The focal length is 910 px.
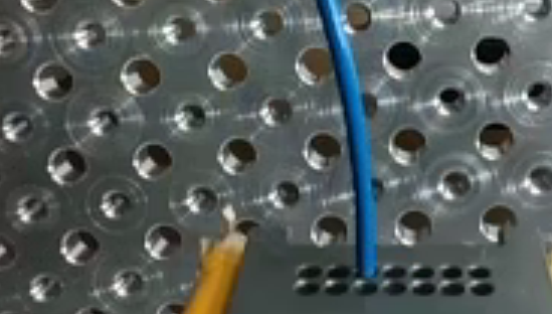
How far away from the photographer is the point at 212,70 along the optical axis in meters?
0.210

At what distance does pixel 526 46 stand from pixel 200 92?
2.94 inches

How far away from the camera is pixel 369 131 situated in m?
0.208

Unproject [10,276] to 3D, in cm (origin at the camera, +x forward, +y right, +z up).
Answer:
(22.9, -6.4, -2.9)

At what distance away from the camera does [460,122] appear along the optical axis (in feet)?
0.670

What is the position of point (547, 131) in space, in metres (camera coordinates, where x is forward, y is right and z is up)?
(0.202, 0.062, 0.006)

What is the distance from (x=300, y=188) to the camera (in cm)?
21.4

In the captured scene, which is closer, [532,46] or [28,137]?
[532,46]

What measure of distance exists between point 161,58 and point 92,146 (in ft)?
0.088

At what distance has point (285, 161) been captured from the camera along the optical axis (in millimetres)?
213

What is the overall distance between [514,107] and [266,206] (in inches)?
2.45

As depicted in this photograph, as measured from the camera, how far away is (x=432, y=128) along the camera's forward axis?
8.10 inches

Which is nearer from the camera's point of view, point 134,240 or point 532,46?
point 532,46

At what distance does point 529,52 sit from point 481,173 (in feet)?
0.098

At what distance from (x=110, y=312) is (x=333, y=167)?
66 mm

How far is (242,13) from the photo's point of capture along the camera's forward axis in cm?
20.5

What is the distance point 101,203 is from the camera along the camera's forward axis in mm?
221

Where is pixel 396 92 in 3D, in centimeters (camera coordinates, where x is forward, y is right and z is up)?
(20.5, 2.7, 1.5)

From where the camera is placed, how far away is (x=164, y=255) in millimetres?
225
